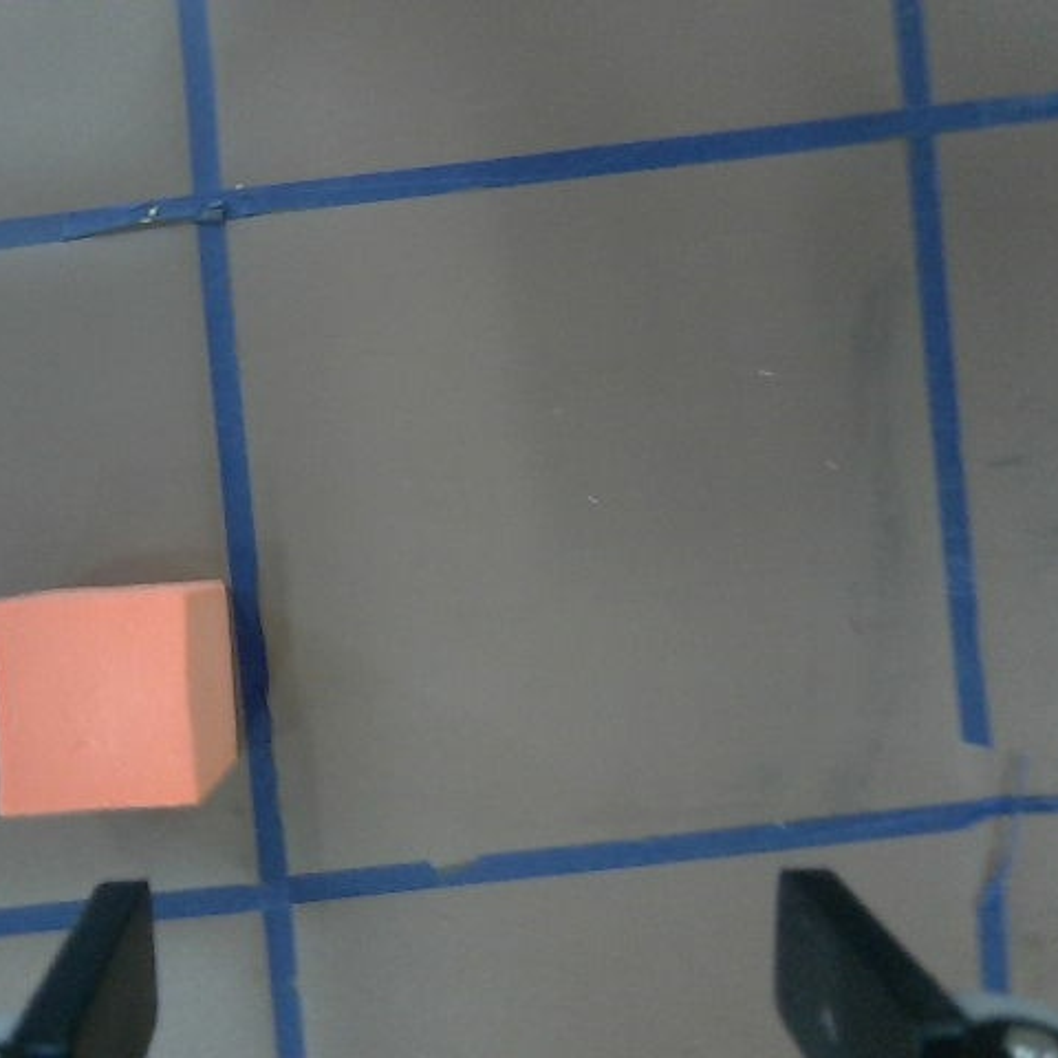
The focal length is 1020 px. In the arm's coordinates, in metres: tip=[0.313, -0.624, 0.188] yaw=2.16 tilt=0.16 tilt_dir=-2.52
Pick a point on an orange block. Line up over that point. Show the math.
Orange block: at (109, 677)
Spot straight below the gripper: (426, 734)
Gap right in the image ≈ -0.091 m
Gap up in the image ≈ 0.026 m
Image right, in the arm's axes = (cos(yaw), sin(yaw)) = (cos(2.16), sin(2.16)) = (-0.556, 0.831)
Image up, in the arm's axes = (-sin(yaw), cos(yaw)) = (-0.831, -0.556)
Move = gap right × image right + gap up × image up = -0.091 × (-0.556, 0.831) + 0.026 × (-0.831, -0.556) = (0.029, -0.090) m
New position = tip + move = (0.313, -0.624) + (0.029, -0.090) = (0.342, -0.714) m
Distance to move = √(0.029² + (-0.090)²) = 0.095 m
Lined up before the move (within 0.02 m)? 0.095 ≥ 0.02, so no
